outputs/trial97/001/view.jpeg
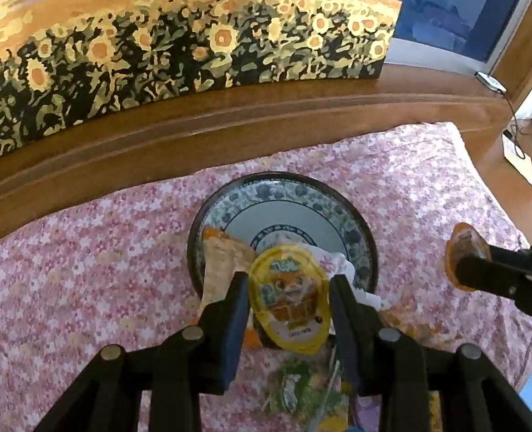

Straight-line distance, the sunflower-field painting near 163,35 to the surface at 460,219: 40.3 cm.
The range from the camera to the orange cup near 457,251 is 14.2 cm.
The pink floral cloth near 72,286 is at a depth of 20.4 cm.
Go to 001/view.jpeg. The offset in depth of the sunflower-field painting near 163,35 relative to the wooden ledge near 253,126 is -7.0 cm.
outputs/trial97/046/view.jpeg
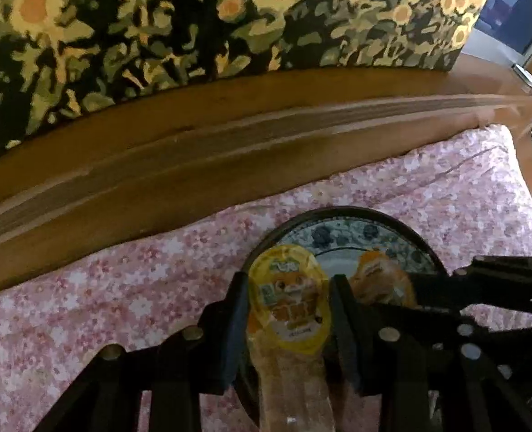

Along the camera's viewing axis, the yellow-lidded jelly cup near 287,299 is 12.2 cm out.
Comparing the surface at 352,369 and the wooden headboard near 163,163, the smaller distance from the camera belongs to the surface at 352,369.
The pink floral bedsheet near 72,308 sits 13.0 cm from the camera.
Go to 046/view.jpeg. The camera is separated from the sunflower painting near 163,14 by 9.2 cm.
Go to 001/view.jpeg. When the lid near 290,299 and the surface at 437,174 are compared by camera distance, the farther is the surface at 437,174.
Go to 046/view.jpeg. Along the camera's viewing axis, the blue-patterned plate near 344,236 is 19.2 cm out.
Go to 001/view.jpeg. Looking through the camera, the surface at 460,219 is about 30.7 cm away.
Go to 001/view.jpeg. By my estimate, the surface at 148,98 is 22.8 cm from the camera.
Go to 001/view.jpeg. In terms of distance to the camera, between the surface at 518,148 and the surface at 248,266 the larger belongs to the surface at 518,148.
